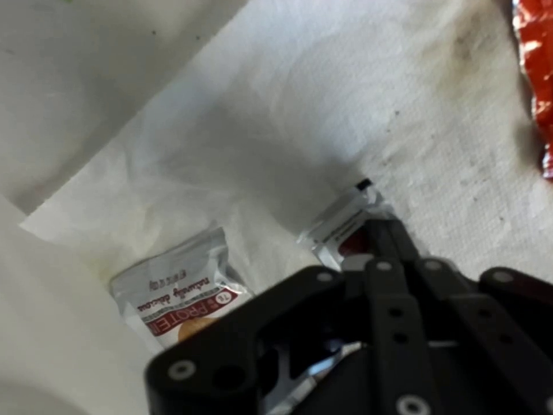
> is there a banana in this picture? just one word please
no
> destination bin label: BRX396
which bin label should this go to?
bin BRX396
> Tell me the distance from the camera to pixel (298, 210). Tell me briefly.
Close to 17.1 cm.
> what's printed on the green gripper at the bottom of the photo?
the gripper is actually black, not green.
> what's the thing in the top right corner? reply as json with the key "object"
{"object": "shiny red wrapper"}
